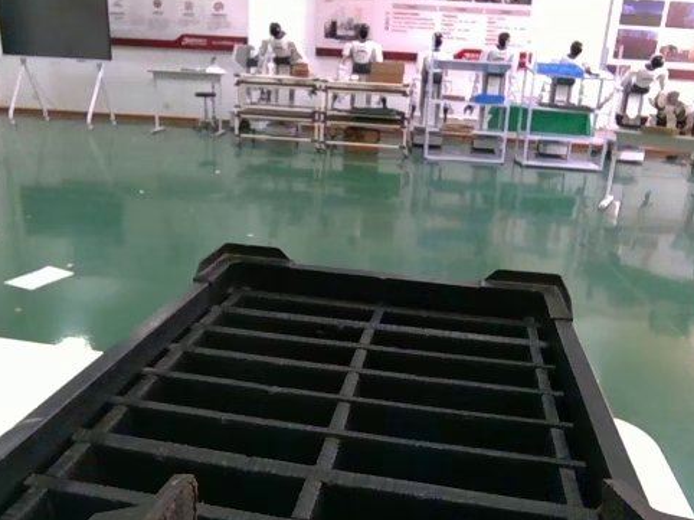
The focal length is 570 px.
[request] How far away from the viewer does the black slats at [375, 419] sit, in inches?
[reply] 14.9 in
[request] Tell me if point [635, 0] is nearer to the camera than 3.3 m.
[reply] Nope
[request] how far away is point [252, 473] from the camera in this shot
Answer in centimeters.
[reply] 31.9 cm
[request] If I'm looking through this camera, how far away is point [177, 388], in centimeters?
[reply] 41.3 cm
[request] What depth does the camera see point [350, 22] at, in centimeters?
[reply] 617.0 cm
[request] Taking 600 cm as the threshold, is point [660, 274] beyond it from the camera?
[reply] Nope
